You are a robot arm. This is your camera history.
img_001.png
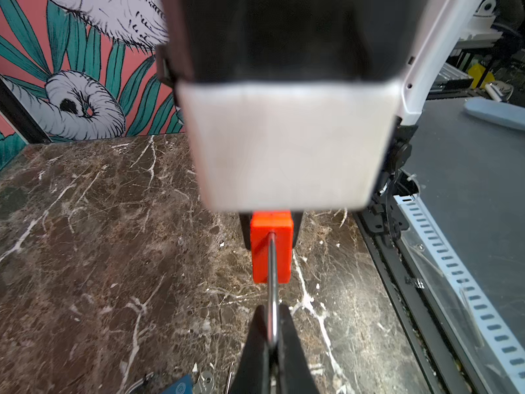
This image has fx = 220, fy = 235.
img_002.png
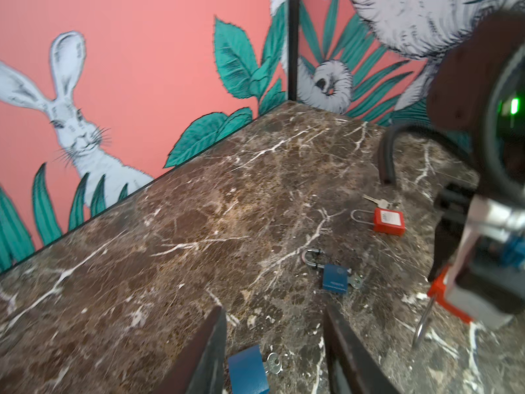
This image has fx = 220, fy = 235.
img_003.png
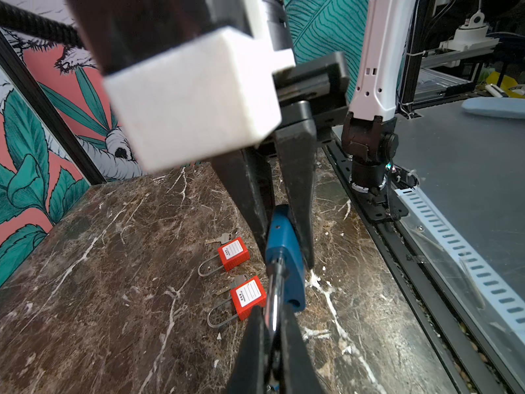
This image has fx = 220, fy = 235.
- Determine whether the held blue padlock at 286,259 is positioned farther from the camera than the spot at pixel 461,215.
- no
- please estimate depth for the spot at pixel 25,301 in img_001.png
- 0.321 m
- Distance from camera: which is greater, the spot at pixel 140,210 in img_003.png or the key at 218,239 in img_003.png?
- the spot at pixel 140,210 in img_003.png
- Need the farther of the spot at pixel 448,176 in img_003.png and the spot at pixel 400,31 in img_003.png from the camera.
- the spot at pixel 448,176 in img_003.png
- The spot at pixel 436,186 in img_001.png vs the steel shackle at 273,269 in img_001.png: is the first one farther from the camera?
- yes
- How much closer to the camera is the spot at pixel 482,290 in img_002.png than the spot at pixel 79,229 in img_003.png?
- 0.424 m
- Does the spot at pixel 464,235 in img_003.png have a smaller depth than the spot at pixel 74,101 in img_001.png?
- yes
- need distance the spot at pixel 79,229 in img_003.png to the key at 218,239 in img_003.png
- 0.368 m
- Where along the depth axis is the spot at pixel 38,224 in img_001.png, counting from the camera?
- 0.405 m
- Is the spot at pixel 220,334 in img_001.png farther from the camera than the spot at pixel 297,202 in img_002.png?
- no
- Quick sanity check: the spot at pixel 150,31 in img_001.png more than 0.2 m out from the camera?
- yes
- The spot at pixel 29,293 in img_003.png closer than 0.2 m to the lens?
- no
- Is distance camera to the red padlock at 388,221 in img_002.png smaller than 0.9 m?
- yes
